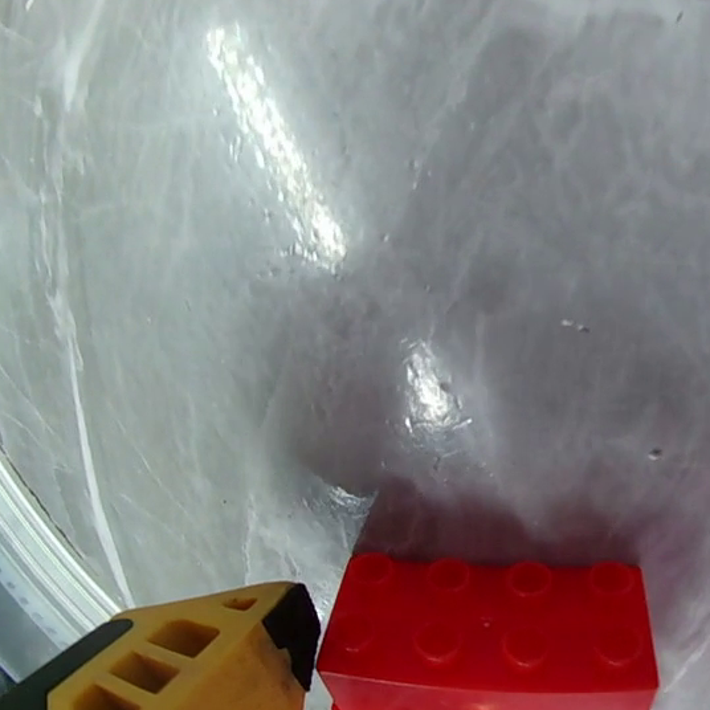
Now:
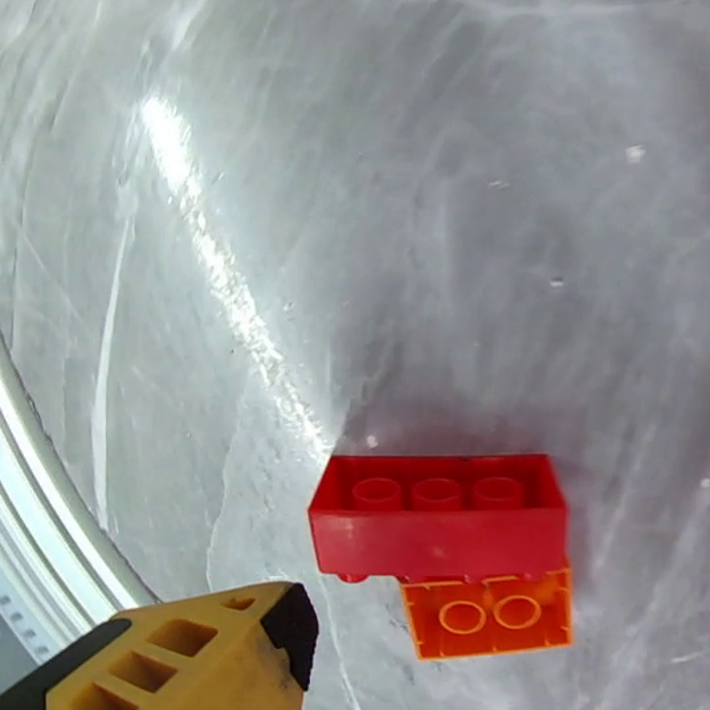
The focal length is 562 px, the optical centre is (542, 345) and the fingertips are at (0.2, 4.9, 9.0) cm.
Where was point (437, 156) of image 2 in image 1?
[468, 279]
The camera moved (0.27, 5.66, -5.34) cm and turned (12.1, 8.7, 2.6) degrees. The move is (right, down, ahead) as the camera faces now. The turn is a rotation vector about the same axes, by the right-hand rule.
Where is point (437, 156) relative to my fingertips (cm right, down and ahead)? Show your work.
In image 1: (468, 279)
Lens distortion: small
With the camera's turn undone = (468, 279) rotated by (-12.1, -8.7, -2.6) degrees = (378, 404)
Parallax in y = 404 - 156 = 248 px
Pixels from centre = 404 - 345 = 59 px
Depth = (focal length * move down - pixels from centre * move ahead) / parallax = (562 * 5.66 - 59 * (-5.34)) / 248 = (3180.92 - (-315.06)) / 248 = 3495.98 / 248 = 14.1 cm
Right of the camera ≈ -2.8 cm
Down from the camera ≈ -5.0 cm
From the fingertips = (right, down, depth) - fingertips = (-2.8, -5.0, 14.1) - (0.2, 4.9, 9.0) = (-3.0, -9.9, 5.1) cm
Between the fingers? no
